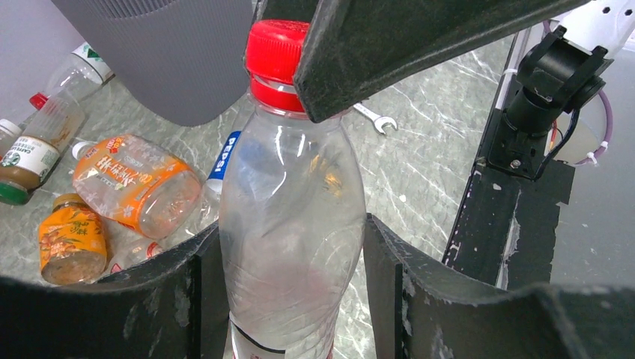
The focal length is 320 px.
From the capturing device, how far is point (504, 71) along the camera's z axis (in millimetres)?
558

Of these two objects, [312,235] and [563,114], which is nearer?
[312,235]

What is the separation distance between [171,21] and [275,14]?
336 millimetres

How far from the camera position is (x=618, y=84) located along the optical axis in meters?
0.527

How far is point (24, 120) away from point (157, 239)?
0.383 meters

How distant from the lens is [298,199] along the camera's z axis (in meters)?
0.100

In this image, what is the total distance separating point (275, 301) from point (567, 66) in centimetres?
43.0

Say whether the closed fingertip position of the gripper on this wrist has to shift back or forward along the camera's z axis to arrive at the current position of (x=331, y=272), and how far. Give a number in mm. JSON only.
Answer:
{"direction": "back", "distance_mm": 34}

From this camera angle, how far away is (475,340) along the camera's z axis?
50mm

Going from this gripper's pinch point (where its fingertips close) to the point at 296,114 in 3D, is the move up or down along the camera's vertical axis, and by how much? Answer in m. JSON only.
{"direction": "up", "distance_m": 0.036}

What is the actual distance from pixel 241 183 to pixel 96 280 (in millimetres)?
408

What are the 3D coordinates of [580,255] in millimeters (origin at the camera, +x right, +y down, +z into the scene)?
(321, 90, 389)

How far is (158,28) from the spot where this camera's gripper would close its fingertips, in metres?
0.343

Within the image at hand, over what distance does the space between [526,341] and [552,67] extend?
448mm

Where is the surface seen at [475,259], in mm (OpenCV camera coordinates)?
(195, 95, 394)

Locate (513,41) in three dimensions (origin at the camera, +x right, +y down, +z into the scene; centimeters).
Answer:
(36.8, -26.2, 59.9)

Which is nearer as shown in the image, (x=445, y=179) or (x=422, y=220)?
(x=422, y=220)

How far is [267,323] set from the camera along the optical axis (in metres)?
0.120

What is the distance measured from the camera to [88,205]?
397 millimetres

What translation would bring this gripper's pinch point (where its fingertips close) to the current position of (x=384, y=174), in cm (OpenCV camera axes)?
(10.3, -2.7, 31.5)

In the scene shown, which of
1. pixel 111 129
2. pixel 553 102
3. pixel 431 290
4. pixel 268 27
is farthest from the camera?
pixel 111 129

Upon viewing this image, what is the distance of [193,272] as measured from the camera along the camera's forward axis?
8.6 centimetres

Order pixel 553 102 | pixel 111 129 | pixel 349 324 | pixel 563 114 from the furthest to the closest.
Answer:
pixel 111 129 > pixel 563 114 > pixel 553 102 > pixel 349 324

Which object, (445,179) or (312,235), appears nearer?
(312,235)

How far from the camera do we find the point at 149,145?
0.433 m

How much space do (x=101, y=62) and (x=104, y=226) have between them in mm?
308

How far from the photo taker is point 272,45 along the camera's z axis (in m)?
0.084
